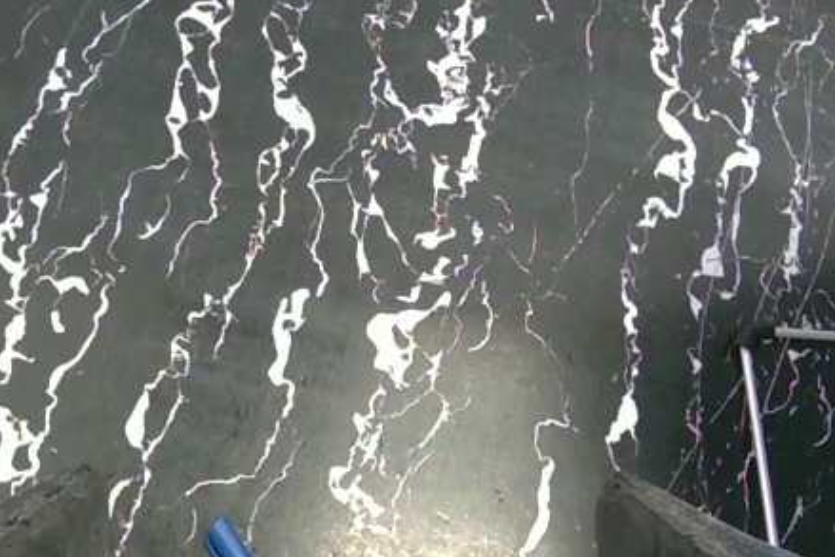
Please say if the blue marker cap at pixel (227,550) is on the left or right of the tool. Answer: Confirmed: left.
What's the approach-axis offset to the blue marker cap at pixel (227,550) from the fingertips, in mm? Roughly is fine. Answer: Approx. 98 mm.
